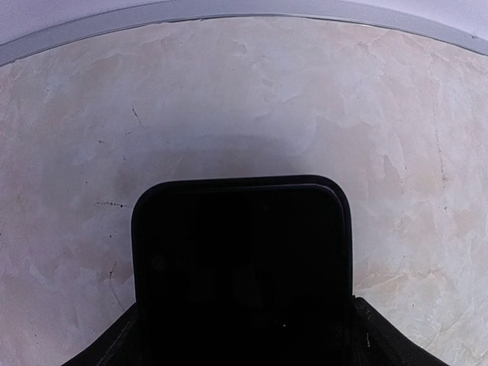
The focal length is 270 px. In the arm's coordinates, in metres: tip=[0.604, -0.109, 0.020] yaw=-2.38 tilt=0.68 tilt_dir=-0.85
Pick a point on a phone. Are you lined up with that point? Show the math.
Phone: at (242, 262)
Where the gripper would land if lowered vertically: (248, 316)
Error right in the picture: about -0.001 m
Error up in the picture: about 0.022 m
Picture right, in the arm's axes = (cos(yaw), sin(yaw)) = (cos(-2.38), sin(-2.38)) = (-0.724, -0.690)
Picture up, in the arm's axes = (-sin(yaw), cos(yaw)) = (0.690, -0.724)
Move = error right * picture right + error up * picture up = -0.001 * (-0.724, -0.690) + 0.022 * (0.690, -0.724) = (0.016, -0.015) m
Target = tip + move = (0.604, -0.109) + (0.016, -0.015) = (0.620, -0.124) m
Length of the move = sqrt(0.016^2 + (-0.015)^2) = 0.022 m
Lined up (within 0.02 m)? 0.022 >= 0.02, so no
